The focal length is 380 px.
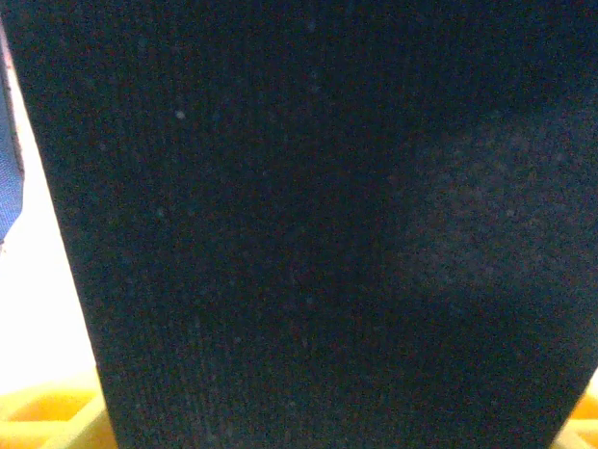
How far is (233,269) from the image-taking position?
54 millimetres

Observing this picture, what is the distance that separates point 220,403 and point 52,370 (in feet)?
0.63

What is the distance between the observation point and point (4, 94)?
0.479ft

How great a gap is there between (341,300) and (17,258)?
18.7 cm

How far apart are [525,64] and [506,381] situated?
44 millimetres

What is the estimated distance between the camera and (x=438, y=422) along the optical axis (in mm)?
60

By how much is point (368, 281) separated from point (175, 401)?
0.04 m

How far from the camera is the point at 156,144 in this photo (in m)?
0.05

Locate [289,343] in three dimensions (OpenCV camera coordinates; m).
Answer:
(-0.001, 0.018, 0.057)

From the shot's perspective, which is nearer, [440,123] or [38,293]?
[440,123]

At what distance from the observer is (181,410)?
0.06m

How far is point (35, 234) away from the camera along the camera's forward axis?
6.73 inches

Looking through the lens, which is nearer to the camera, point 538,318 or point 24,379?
point 538,318

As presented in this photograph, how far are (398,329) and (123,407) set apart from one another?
4.5 cm

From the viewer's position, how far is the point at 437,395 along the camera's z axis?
0.189 feet

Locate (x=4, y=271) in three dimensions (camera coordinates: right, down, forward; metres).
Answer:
(-0.143, 0.023, 0.182)

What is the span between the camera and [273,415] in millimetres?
61

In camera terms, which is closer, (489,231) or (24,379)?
(489,231)

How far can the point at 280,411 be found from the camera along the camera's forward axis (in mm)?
60

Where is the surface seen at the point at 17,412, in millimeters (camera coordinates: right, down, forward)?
(-48, 32, 63)
